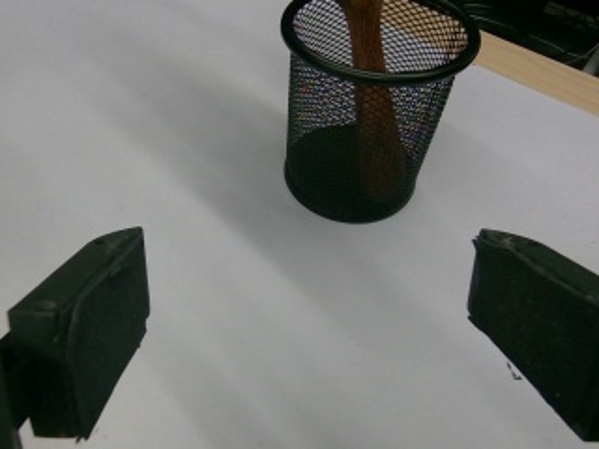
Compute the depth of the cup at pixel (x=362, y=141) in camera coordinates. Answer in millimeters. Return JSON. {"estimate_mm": 196}
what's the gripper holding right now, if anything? nothing, its jaws are open
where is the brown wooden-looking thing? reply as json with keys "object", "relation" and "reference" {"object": "brown wooden-looking thing", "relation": "in", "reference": "black mesh cup"}
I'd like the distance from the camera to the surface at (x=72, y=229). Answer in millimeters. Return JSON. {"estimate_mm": 227}
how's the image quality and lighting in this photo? it's a bit soft and grainy, with dim, uneven light and faint shadows across the white surface.
